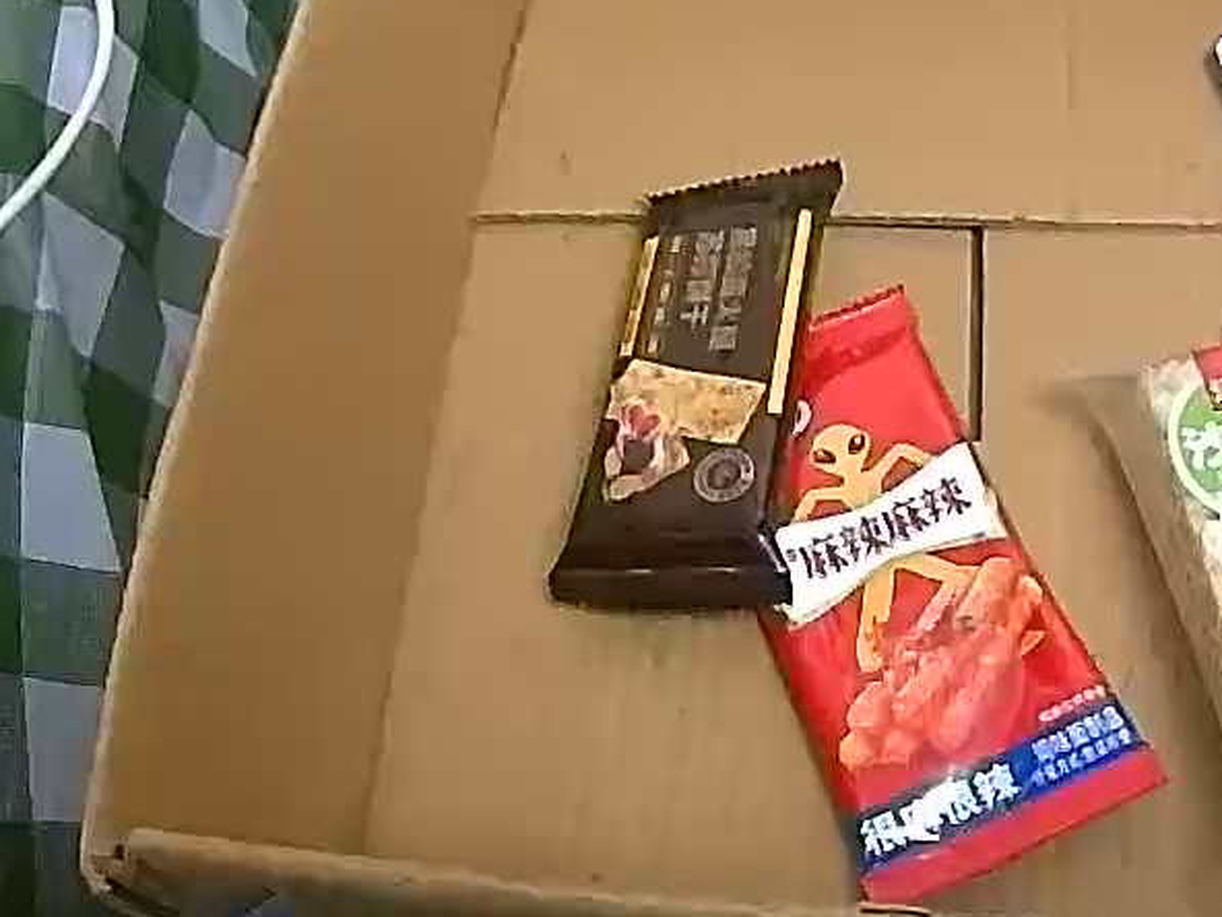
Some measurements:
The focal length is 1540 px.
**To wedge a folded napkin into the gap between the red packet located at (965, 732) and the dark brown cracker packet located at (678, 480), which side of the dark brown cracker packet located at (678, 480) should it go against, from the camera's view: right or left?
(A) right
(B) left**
A

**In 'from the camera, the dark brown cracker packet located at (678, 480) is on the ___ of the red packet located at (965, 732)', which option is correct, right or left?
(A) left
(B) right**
A

